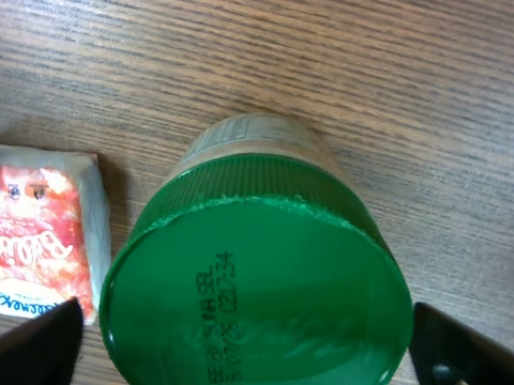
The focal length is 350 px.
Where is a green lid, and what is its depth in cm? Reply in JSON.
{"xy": [256, 297], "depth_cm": 6.9}
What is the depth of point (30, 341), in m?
0.072
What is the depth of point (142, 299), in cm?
7.1
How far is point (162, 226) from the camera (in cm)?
6.4
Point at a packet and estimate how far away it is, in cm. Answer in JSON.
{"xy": [26, 194], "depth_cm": 12.5}
